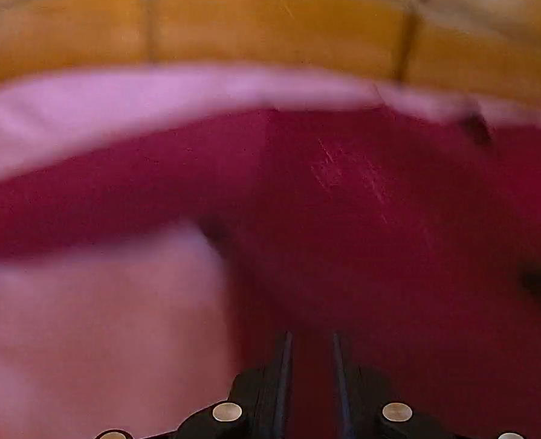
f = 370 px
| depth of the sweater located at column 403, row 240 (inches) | 9.2 |
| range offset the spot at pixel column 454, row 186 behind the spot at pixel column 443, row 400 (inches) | 5.2 |
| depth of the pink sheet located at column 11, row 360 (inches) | 5.9 |
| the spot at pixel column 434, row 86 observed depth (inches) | 22.3 |
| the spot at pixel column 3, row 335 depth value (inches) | 6.4 |
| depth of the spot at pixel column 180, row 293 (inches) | 7.8 |
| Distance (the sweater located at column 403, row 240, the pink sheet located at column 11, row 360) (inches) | 9.8 |
